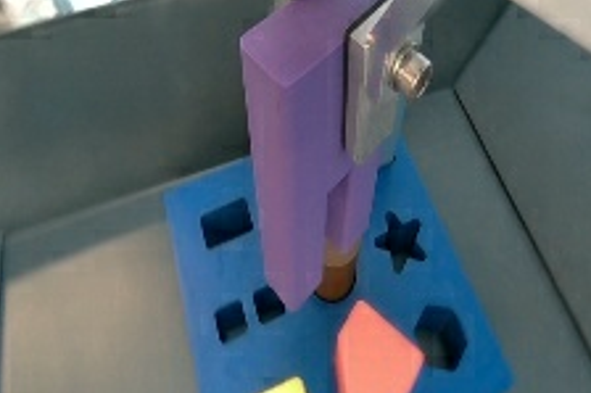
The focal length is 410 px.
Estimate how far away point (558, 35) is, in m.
0.41
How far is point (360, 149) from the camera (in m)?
0.14
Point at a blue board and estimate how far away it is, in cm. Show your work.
Location: (244, 346)
Edge pixels: (192, 356), (474, 297)
Apparent span = √((474 - 192)² + (356 - 297)²) = 288 px
True span ≈ 23.2 cm
Distance = focal length × true span / apparent span = 410 × 23.2 / 288 = 33.0 cm
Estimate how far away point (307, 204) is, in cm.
14.9
